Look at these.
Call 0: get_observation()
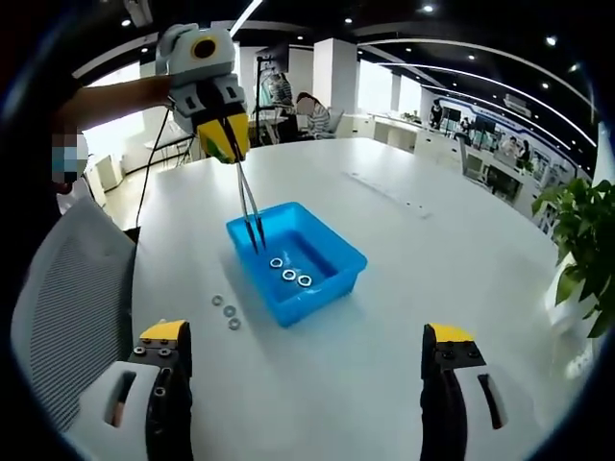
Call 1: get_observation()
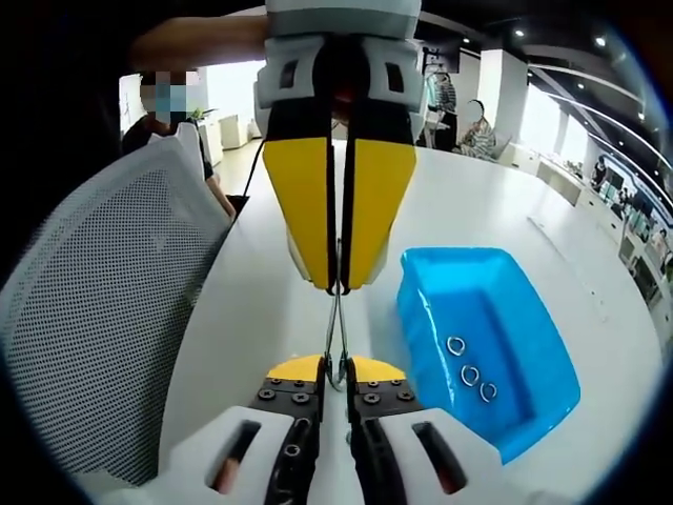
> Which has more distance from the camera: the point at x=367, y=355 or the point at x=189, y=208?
point at x=189, y=208
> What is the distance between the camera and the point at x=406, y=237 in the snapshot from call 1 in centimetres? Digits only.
27.3
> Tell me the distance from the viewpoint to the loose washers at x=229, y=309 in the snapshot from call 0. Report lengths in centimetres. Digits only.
22.2
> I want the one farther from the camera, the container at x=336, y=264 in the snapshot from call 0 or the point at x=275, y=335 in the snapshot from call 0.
container at x=336, y=264 in the snapshot from call 0
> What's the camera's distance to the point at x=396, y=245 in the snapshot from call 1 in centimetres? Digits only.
25.9
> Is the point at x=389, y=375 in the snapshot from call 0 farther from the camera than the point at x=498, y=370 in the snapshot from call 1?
yep
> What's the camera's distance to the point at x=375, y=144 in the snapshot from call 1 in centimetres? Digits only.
6.2
